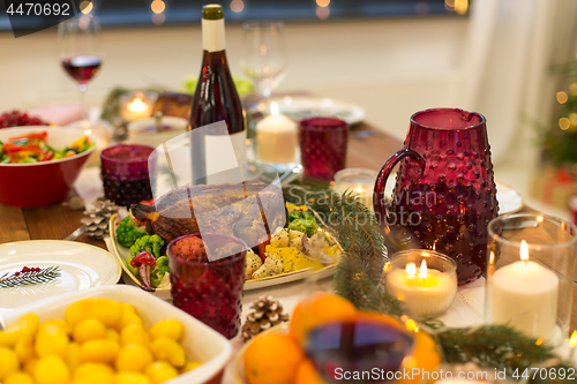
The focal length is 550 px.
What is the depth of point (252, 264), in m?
0.71
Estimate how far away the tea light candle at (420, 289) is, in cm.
62.5
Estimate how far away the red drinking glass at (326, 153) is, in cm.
104.5
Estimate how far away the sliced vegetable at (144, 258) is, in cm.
68.7
